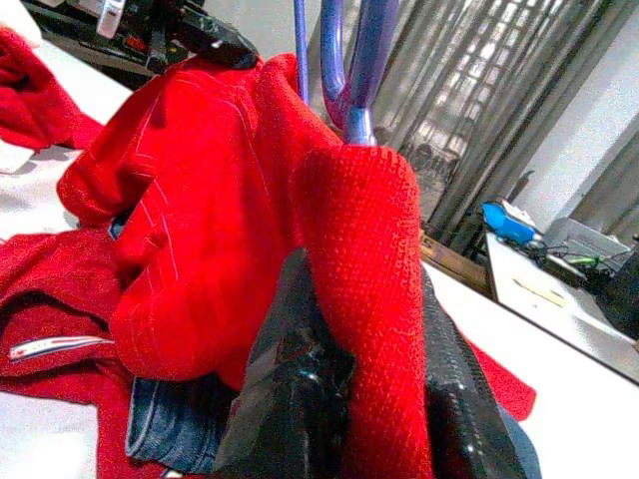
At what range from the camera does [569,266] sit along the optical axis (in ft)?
4.174

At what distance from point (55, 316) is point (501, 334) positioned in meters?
0.617

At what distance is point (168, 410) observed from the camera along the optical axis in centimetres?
21.8

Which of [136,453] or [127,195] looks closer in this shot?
[136,453]

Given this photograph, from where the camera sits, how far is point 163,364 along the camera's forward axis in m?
0.182

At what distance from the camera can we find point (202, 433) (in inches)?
8.49

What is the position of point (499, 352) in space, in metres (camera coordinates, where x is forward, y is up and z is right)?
(0.577, -0.168, 0.262)

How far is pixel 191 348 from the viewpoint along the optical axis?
178 millimetres

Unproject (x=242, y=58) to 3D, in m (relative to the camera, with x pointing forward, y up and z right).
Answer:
(0.331, 0.148, -0.064)

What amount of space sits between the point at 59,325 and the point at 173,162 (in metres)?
0.126

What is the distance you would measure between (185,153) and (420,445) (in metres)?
0.266

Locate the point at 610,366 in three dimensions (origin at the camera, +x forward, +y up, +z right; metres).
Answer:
(0.732, -0.238, 0.535)

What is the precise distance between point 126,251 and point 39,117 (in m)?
0.326

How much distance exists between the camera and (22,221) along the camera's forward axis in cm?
37.4

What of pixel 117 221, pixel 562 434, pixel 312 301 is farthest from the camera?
pixel 562 434

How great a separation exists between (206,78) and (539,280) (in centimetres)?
108.9

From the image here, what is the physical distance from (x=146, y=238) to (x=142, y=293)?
0.053 meters

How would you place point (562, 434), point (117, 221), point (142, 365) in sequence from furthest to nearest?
point (562, 434), point (117, 221), point (142, 365)

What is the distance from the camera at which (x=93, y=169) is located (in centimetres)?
33.7

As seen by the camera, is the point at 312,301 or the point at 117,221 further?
the point at 117,221

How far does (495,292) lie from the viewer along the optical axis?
848 mm

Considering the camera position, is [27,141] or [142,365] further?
[27,141]

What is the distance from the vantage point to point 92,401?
23.7 cm
